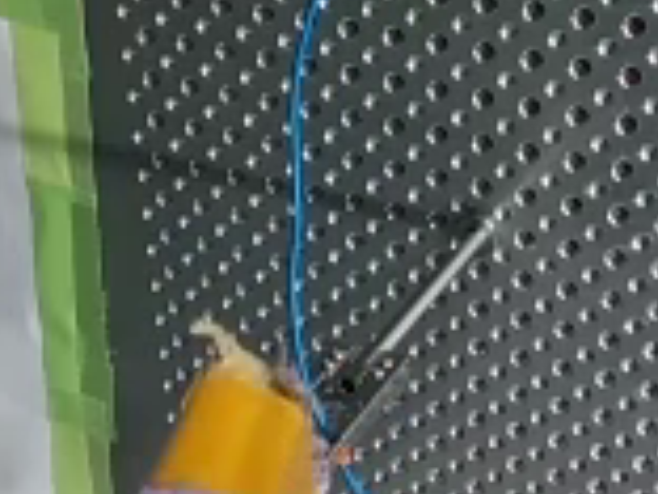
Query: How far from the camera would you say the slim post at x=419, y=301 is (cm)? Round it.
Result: 48 cm
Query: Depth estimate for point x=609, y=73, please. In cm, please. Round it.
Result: 47 cm
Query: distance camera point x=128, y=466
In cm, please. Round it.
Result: 72 cm
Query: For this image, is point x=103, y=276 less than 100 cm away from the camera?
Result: Yes
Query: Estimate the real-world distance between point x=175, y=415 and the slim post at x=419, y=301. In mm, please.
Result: 237 mm
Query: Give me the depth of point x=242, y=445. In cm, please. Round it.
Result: 12 cm
